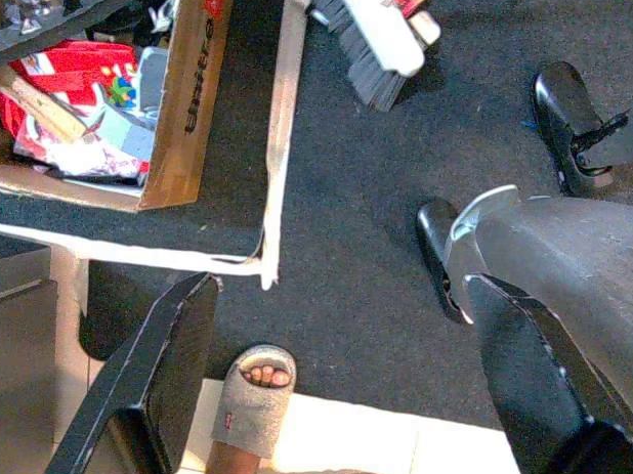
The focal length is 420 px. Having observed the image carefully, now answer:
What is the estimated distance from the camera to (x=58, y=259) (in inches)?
25.68

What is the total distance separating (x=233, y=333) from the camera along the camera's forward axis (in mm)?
651

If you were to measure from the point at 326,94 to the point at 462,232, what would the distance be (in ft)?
1.201

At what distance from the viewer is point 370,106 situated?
0.590m

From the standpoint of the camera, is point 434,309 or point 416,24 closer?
point 416,24

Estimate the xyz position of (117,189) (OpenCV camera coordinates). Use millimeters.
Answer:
(-254, -60, 523)

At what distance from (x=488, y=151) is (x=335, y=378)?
414mm

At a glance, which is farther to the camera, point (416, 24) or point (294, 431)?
point (294, 431)

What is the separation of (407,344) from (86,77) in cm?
57.5

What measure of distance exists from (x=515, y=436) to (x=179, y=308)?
7.3cm

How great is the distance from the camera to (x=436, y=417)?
66.2cm

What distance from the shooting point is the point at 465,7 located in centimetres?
56.8

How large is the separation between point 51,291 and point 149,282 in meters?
0.154

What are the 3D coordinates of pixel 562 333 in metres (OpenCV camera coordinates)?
(0.045, 0.018, 0.076)

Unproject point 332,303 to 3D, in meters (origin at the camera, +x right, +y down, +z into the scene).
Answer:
(0.023, 0.102, 0.637)

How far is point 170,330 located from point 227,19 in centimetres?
58.7

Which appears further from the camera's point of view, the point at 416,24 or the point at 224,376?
the point at 224,376

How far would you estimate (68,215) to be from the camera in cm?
64.4

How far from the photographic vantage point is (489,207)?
0.932ft

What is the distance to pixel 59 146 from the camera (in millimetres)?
541

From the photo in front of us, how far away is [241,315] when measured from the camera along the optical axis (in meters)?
0.646
